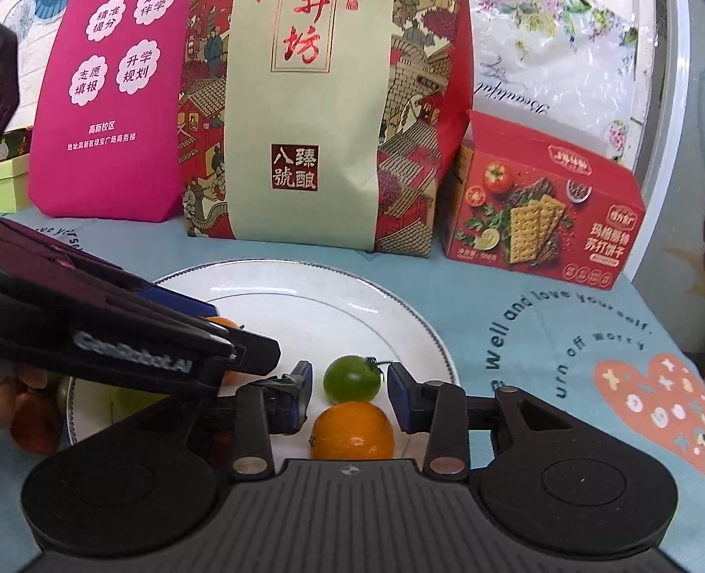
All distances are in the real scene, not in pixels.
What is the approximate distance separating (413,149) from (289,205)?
0.404 feet

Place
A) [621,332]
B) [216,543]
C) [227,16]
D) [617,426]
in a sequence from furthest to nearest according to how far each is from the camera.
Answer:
1. [621,332]
2. [227,16]
3. [617,426]
4. [216,543]

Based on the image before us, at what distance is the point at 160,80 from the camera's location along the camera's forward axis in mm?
272

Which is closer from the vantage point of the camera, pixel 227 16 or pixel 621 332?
pixel 227 16

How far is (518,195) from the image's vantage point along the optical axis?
28.0 cm

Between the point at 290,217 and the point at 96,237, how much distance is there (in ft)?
0.742

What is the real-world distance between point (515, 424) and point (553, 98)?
1.571 ft

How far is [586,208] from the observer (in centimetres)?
27.3

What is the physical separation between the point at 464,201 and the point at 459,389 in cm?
23.7

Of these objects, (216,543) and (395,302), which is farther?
(395,302)

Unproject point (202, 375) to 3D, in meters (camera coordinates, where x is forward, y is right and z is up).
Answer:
(0.090, -0.044, -0.026)

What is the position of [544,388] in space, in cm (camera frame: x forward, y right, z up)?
(19.3, 12.9, -6.9)

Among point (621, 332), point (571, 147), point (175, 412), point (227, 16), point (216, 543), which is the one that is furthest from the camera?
point (571, 147)

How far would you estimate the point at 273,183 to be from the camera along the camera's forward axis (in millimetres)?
276

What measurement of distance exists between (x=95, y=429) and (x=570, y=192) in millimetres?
401

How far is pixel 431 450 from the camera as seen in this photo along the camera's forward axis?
6.2 cm

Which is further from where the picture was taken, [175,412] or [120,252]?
[120,252]

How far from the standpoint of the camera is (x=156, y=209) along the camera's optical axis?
0.325 metres

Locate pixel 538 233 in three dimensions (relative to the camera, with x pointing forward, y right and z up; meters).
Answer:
(0.297, 0.186, 0.053)

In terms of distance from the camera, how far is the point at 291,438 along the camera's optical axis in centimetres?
14.7

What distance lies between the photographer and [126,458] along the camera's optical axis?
0.049m

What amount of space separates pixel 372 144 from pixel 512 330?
0.621 ft

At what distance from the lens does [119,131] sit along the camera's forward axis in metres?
0.289
